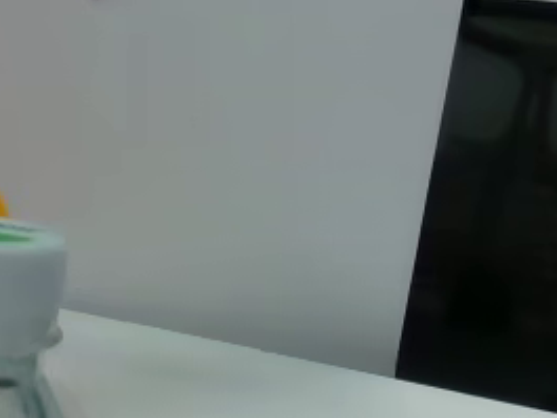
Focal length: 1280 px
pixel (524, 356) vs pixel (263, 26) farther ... pixel (524, 356)
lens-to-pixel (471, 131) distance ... 7.4 feet
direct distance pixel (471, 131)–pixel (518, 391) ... 1.5 feet
